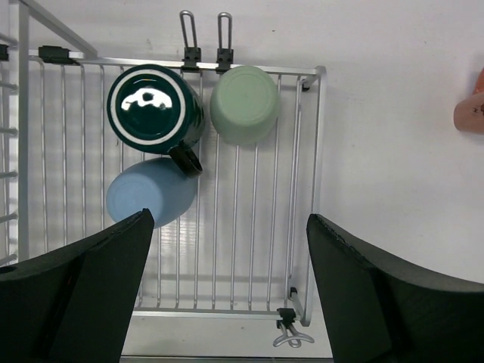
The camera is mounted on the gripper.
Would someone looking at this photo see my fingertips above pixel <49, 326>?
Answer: yes
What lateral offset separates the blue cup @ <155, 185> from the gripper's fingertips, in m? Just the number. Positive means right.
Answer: -0.071
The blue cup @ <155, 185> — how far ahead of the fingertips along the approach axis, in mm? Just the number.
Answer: 82
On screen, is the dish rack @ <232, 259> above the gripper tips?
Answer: no
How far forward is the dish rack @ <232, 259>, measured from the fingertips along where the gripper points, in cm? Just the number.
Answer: 10.5
